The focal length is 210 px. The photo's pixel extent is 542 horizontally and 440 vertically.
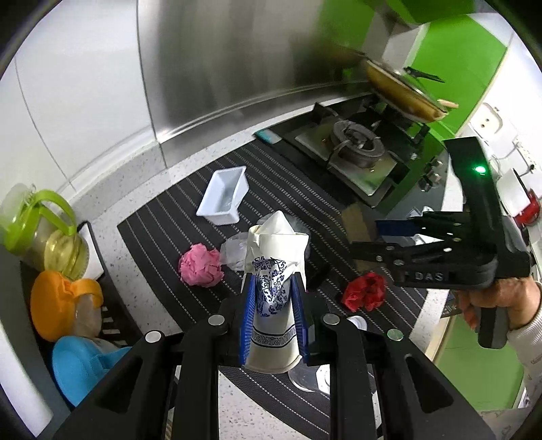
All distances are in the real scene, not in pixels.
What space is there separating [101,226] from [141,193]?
0.089 metres

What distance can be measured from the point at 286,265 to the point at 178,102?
29.6cm

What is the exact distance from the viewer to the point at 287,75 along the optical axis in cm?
36.4

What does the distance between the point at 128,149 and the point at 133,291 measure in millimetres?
206

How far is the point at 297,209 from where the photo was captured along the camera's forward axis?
12.49 inches

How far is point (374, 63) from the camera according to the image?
41.0 centimetres

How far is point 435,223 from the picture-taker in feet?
0.550

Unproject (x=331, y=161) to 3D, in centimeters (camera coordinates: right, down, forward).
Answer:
(11.1, -12.9, 36.9)

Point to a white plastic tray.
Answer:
(225, 198)

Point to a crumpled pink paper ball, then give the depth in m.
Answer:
(200, 266), 0.212 m

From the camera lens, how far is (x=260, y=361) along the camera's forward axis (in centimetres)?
10.1

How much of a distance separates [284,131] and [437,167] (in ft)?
1.529

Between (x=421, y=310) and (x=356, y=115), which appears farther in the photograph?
(x=356, y=115)

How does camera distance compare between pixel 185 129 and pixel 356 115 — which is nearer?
pixel 185 129

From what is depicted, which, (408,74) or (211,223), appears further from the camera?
(408,74)

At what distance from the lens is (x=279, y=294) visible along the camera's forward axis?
4.33 inches

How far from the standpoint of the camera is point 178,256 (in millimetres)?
253

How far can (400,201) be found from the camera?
0.363 meters

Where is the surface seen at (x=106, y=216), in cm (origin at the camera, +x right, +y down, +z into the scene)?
(-27.1, -2.1, 25.9)
